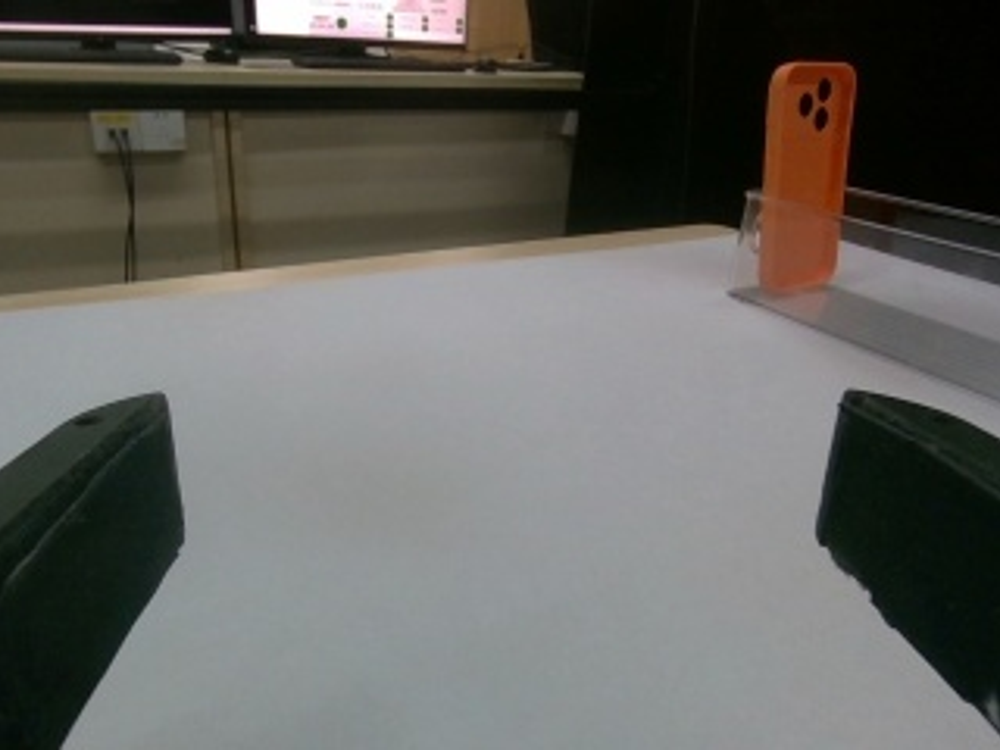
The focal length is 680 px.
**Question:** real length of the orange silicone phone case at pixel (x=810, y=95)?
**Answer:** 15.3 centimetres

**Question:** Work out how far the orange silicone phone case at pixel (x=810, y=95) is from the camera's viewpoint.
**Answer:** 46.1 centimetres

